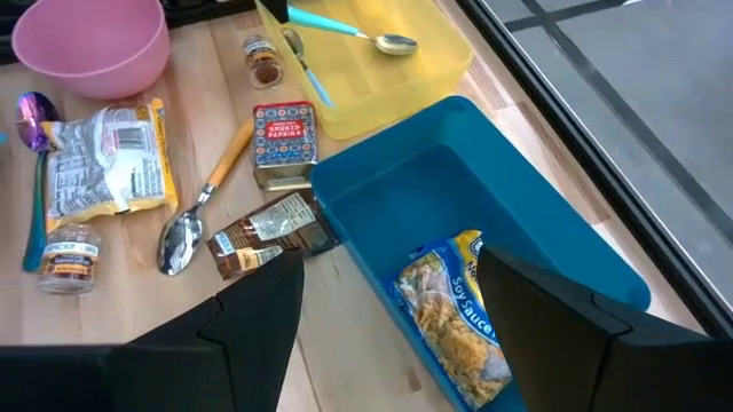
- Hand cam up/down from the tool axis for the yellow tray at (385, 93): up
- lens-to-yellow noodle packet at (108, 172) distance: 350 mm
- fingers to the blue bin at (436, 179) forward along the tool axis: 300 mm
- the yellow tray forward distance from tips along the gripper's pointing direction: 319 mm
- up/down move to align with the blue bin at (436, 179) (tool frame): 64 mm down
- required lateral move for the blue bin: right
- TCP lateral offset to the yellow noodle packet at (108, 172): 253 mm to the left
